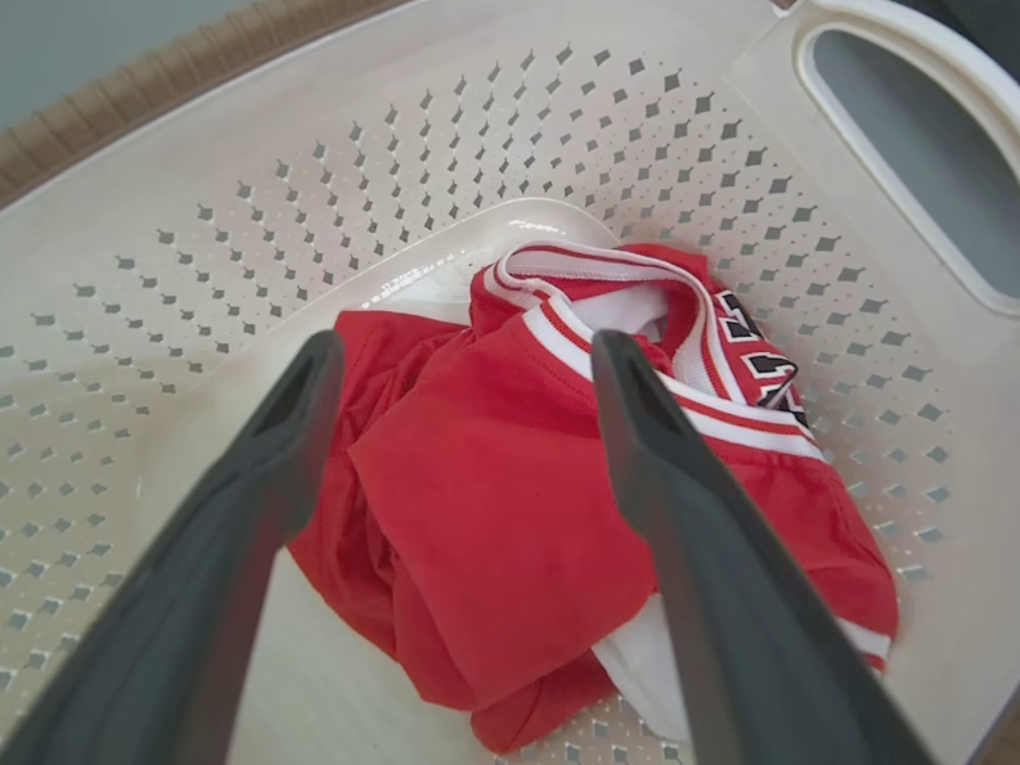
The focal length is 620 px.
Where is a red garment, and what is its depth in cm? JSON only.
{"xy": [470, 554], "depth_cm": 18.3}
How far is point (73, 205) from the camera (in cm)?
15.0
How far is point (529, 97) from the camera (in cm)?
23.0
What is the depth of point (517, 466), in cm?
19.0
